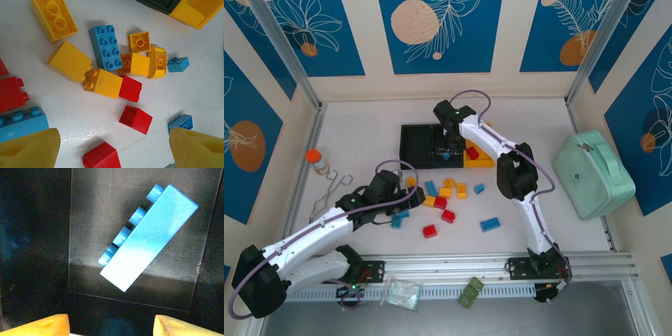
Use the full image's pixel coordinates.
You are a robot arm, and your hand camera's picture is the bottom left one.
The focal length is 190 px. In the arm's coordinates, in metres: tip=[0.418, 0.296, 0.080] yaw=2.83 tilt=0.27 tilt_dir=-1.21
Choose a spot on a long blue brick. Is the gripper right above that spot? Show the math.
Long blue brick: pixel (149, 237)
Going straight down, the gripper lands at: (124, 279)
Error right in the image ≈ 0.016 m
Error up in the image ≈ 0.038 m
Image right, in the arm's axes = (cos(yaw), sin(yaw)) = (cos(2.83), sin(2.83)) = (-0.952, 0.307)
Image up, in the arm's axes = (-sin(yaw), cos(yaw)) = (-0.307, -0.952)
Move = error right × image right + error up × image up = 0.016 × (-0.952, 0.307) + 0.038 × (-0.307, -0.952) = (-0.027, -0.031) m
Goal = tip + move = (0.418, 0.296) + (-0.027, -0.031) = (0.391, 0.265) m
Distance to move = √((-0.027)² + (-0.031)²) = 0.041 m
Lined up (within 0.02 m)? 0.041 ≥ 0.02, so no
